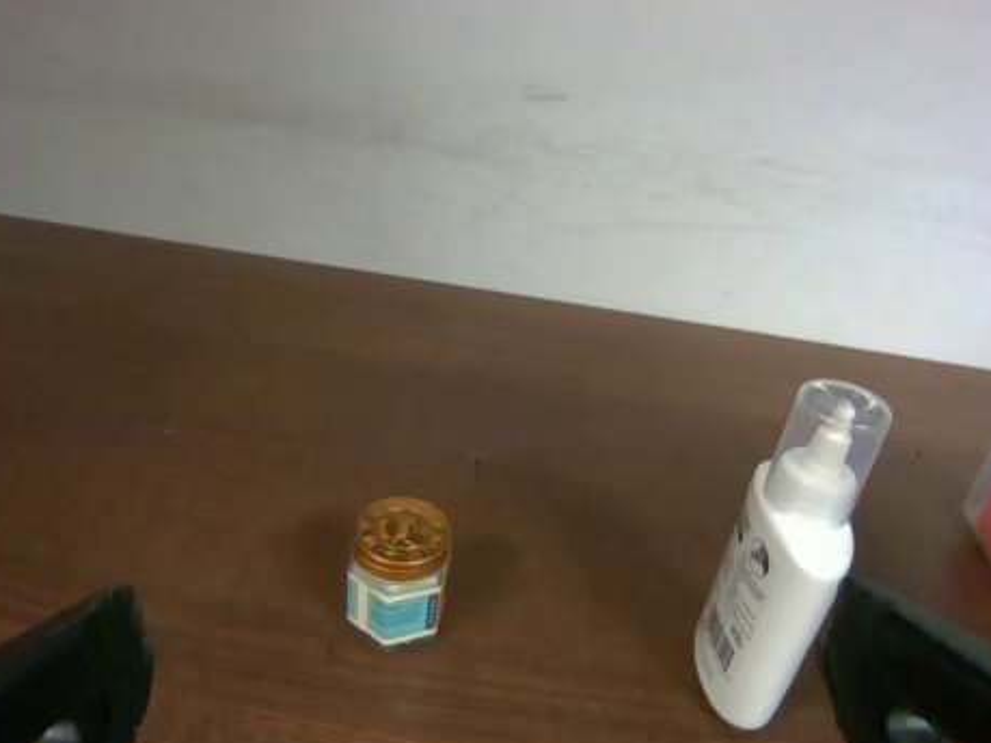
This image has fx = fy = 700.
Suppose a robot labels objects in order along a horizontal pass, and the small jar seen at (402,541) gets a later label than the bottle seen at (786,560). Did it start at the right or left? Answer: Right.
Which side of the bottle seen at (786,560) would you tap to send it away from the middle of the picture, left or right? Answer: Left.
